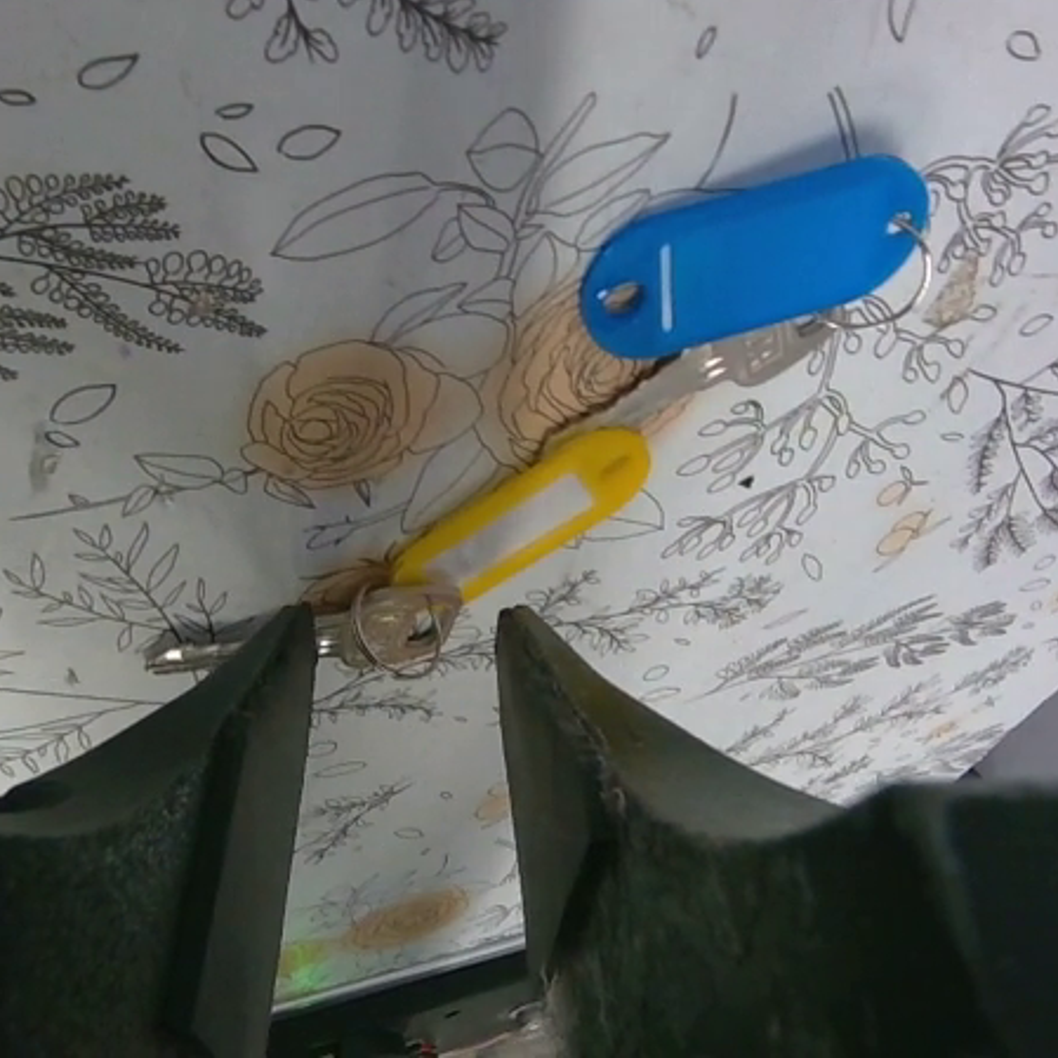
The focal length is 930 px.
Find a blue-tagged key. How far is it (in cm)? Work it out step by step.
Pixel: (724, 267)
Edges: (579, 307), (926, 208)
Apparent span = √((926 − 579)² + (307 − 208)²) = 361 px
Real span ≈ 4.9 cm
Distance from the camera = focal length × real span / apparent span = 930 × 4.9 / 361 = 12.6 cm
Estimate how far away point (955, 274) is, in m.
0.15
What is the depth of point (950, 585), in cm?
23.3
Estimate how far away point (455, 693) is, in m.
0.19
